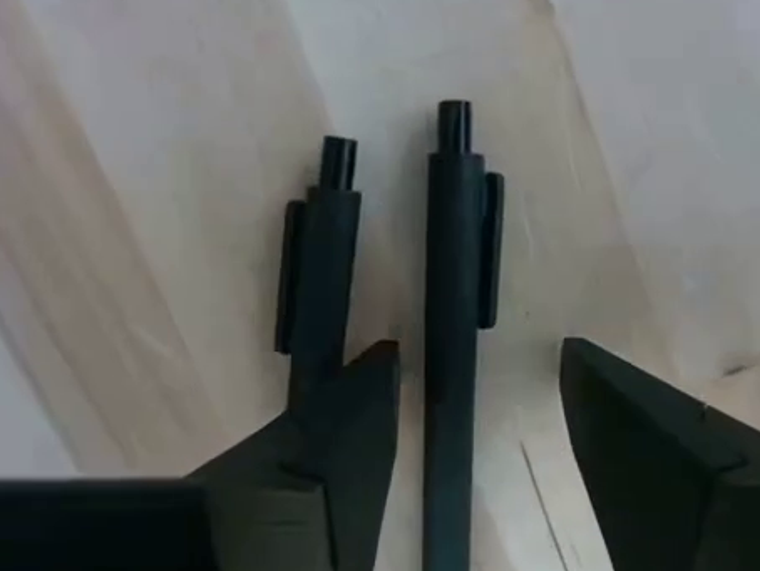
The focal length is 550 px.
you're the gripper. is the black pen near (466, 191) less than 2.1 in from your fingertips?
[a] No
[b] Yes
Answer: b
